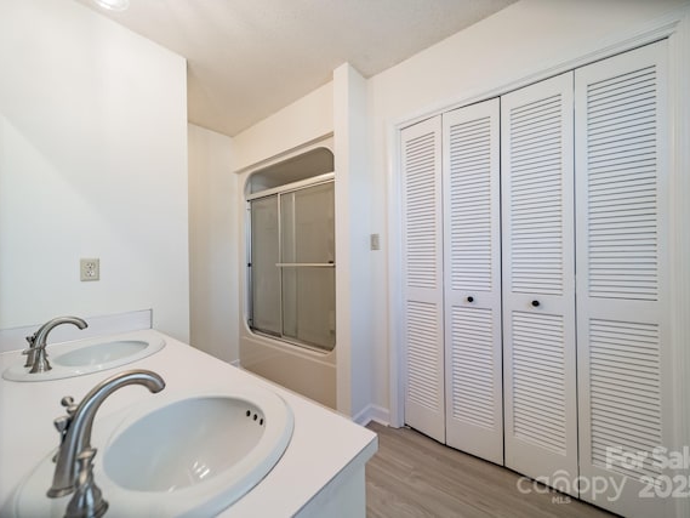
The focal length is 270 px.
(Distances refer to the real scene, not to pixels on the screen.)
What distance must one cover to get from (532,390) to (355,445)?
1208mm

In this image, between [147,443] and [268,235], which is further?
[268,235]

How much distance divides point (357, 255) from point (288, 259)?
960mm

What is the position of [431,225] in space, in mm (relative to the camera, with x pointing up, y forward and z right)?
(210, 1655, 528)

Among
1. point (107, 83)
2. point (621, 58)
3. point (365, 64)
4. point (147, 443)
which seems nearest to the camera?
point (147, 443)

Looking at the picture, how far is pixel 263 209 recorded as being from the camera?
2714mm

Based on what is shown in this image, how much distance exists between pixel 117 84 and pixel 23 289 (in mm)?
1082

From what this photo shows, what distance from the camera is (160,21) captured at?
1.40 meters

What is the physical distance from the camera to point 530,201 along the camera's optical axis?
1346 mm

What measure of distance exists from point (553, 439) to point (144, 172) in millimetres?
2493

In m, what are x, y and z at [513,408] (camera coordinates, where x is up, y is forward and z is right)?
(-0.77, 1.39, 0.86)

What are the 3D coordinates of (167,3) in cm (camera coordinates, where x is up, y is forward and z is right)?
(125, 130, -87)

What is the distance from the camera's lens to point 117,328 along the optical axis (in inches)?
53.5

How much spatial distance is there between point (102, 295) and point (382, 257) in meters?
1.57

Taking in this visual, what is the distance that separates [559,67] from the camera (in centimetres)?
124

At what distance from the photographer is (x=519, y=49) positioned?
135cm

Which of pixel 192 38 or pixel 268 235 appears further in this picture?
pixel 268 235

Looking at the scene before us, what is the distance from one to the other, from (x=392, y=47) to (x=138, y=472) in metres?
2.20

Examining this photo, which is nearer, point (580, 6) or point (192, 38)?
point (580, 6)

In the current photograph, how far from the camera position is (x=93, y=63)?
132 cm

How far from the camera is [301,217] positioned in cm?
242

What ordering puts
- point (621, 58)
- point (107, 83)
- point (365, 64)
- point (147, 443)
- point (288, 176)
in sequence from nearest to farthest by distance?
point (147, 443) < point (621, 58) < point (107, 83) < point (365, 64) < point (288, 176)

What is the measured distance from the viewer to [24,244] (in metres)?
1.13
